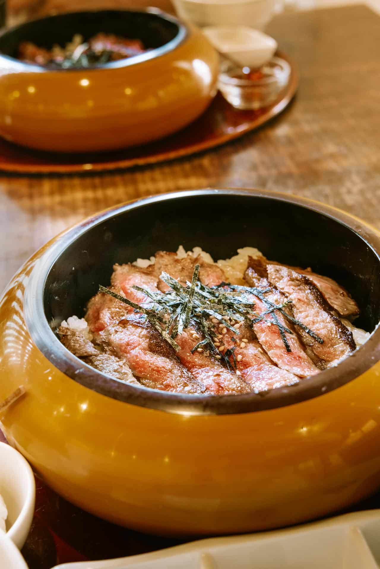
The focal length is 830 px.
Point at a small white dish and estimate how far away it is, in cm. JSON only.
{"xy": [242, 44], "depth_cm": 75.8}
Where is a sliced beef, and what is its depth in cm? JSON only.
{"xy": [273, 330], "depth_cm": 41.5}
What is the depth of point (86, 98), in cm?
61.0
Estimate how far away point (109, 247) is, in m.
0.454
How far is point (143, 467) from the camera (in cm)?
34.1
